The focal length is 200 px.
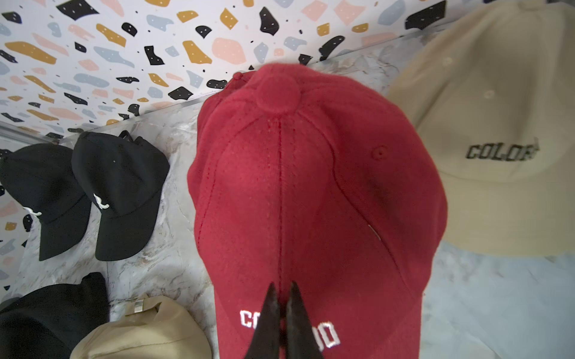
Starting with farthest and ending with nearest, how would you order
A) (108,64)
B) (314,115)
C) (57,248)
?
(57,248) → (108,64) → (314,115)

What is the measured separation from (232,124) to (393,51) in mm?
351

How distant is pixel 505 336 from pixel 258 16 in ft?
1.592

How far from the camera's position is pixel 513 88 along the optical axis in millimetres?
188

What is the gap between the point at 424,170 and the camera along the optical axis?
9.9cm

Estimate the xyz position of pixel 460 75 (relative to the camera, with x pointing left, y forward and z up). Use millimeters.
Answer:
(-189, 214, 102)

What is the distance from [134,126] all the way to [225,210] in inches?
21.75

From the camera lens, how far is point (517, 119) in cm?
18.9

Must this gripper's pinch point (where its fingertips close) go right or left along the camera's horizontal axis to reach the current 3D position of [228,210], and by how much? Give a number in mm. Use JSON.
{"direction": "left", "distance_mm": 28}

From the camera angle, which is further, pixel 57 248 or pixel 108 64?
pixel 57 248

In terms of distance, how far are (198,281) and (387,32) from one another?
20.01 inches

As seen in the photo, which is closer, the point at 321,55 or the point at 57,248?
the point at 321,55

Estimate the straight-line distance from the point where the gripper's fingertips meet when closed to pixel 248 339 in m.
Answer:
0.050

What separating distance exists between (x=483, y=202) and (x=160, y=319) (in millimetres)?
440

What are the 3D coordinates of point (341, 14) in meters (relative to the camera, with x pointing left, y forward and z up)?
(-0.091, 0.312, 0.238)

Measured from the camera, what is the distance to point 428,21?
32.3 cm

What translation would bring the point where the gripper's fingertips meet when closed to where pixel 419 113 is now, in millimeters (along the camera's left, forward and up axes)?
(-165, 149, 125)

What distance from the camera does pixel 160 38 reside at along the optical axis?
349mm

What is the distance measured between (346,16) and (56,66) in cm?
56.2

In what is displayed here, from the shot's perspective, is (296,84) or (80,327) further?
(80,327)

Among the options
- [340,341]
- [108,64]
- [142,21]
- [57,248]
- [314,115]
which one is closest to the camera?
[314,115]

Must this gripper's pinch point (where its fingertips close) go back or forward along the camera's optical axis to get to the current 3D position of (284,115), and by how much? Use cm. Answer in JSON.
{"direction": "back", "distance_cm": 1.7}

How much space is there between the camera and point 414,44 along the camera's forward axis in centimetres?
31.5

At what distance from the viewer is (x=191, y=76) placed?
42.7cm

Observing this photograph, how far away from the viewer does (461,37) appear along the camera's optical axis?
205 millimetres

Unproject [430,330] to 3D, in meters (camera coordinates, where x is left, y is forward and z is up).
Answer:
(-0.169, 0.230, -0.163)

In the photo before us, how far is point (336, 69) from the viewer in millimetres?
352
